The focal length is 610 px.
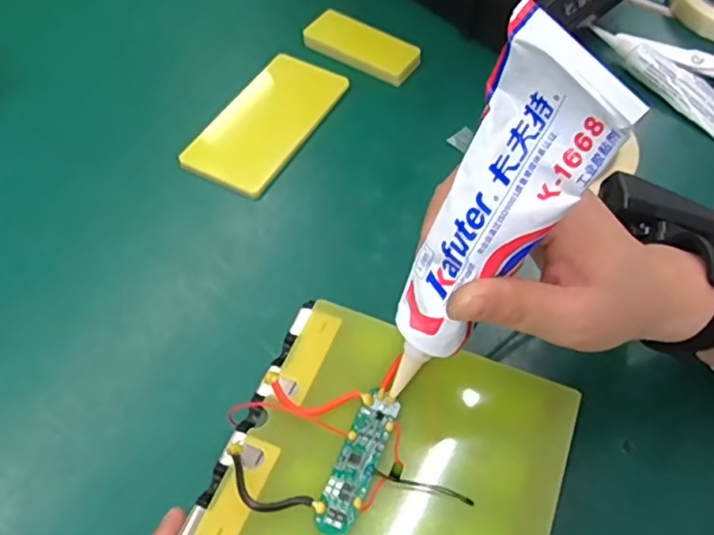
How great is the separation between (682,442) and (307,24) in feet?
1.459

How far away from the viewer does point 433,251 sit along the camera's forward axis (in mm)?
227

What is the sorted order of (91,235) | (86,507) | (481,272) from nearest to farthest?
(481,272), (86,507), (91,235)

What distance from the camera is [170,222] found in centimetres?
44.3

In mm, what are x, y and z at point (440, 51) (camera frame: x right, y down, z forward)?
(75, -191, 529)

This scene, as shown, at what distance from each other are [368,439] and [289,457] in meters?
0.036

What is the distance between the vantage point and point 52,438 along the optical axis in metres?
0.367

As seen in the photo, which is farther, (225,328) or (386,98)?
(386,98)

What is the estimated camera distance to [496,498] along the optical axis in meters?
0.267

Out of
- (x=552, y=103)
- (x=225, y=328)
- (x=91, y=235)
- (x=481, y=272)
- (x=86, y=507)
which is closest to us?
(x=552, y=103)

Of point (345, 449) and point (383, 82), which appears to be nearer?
point (345, 449)

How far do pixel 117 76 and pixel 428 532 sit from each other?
438 mm

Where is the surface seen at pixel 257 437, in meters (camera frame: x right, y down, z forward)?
(-0.044, 0.078, 0.288)

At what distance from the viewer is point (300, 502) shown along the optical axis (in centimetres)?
26.8

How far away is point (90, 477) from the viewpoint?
0.353m

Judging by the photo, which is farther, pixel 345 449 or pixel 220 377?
pixel 220 377

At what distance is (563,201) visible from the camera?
196mm

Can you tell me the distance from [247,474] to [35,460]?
0.153 m

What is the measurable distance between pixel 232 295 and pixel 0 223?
0.172 metres

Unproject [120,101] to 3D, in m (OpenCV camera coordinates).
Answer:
(-0.183, -0.132, 0.506)

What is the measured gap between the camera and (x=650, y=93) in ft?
1.623

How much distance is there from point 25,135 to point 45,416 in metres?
0.227

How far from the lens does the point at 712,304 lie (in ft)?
0.859
